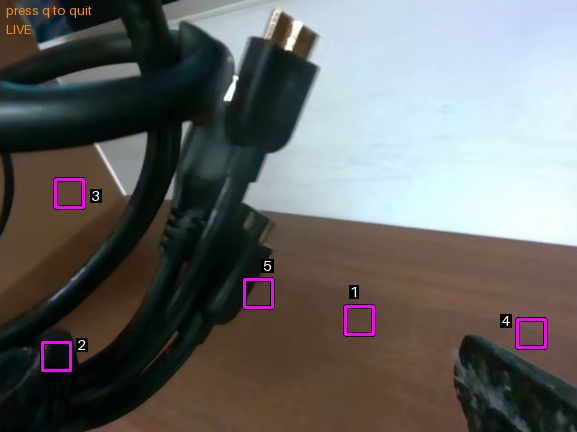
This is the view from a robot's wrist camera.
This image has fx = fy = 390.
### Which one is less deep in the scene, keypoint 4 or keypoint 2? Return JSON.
{"estimate": "keypoint 2"}

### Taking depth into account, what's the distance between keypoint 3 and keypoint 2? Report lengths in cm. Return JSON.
{"estimate_cm": 92.3}

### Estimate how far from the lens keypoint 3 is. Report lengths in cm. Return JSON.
{"estimate_cm": 87.9}

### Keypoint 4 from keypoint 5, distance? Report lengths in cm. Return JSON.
{"estimate_cm": 35.3}

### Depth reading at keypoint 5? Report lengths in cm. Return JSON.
{"estimate_cm": 60.2}

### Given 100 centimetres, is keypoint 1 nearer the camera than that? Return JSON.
{"estimate": true}

